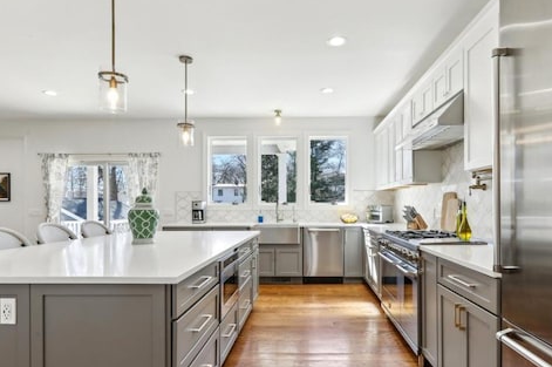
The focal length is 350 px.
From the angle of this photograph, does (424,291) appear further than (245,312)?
No

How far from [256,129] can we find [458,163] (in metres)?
3.59

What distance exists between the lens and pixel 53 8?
2.81 meters

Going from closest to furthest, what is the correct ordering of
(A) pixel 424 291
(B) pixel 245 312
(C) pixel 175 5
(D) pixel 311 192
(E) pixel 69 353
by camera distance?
(E) pixel 69 353 → (A) pixel 424 291 → (C) pixel 175 5 → (B) pixel 245 312 → (D) pixel 311 192

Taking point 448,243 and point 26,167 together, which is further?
point 26,167

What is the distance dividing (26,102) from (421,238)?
5.70 m

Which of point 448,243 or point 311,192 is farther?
point 311,192

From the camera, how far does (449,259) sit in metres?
1.87

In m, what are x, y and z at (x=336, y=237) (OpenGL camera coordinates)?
(0.94, -0.83, -5.21)

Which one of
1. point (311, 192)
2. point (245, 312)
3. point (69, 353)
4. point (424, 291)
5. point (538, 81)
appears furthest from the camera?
point (311, 192)

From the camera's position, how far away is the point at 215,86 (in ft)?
14.7

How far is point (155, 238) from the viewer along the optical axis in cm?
304

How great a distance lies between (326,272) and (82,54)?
4.01 meters

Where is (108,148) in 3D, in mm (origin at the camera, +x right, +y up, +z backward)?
(-2861, 585, -6288)

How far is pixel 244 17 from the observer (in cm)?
284

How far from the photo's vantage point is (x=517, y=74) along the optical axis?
1.10 meters

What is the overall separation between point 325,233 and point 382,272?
172 centimetres

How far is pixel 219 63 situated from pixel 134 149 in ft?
10.3

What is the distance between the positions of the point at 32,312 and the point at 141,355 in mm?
485

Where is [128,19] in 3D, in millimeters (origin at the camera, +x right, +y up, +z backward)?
(-1142, 1275, -2915)

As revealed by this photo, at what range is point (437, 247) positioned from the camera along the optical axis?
2177 mm

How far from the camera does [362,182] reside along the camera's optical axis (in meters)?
5.82

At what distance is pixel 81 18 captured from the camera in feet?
9.63
